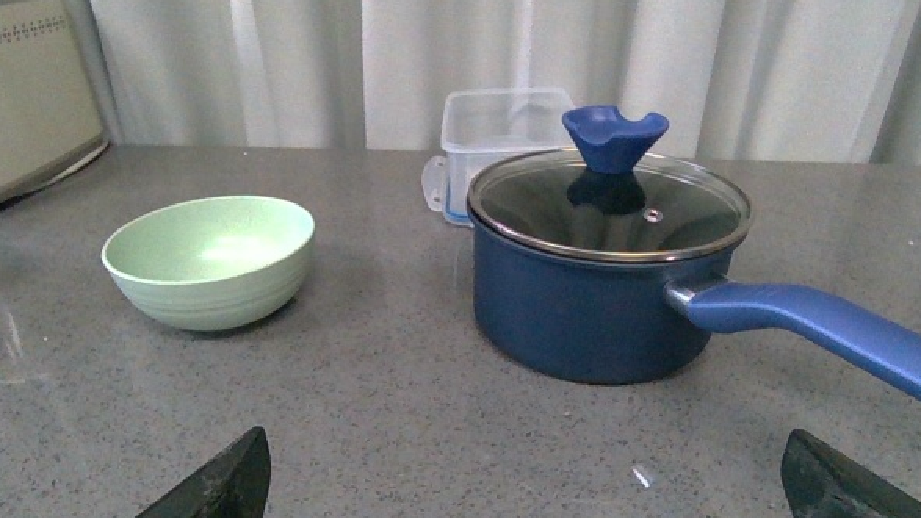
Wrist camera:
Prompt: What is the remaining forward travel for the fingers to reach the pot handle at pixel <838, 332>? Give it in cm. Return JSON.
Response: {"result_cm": 13.9}

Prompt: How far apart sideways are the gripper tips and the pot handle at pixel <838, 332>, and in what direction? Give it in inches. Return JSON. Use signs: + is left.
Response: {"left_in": -5.7}

